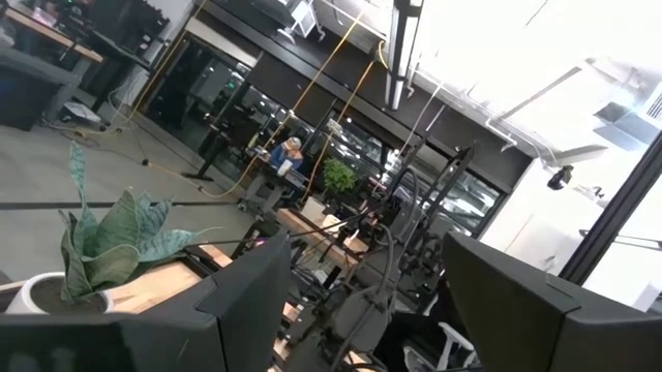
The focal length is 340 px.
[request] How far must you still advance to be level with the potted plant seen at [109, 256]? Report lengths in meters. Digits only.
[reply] 0.206
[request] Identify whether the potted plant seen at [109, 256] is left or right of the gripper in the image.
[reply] left
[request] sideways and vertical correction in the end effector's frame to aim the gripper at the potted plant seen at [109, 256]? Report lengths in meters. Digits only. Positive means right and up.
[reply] (-0.248, -0.130)
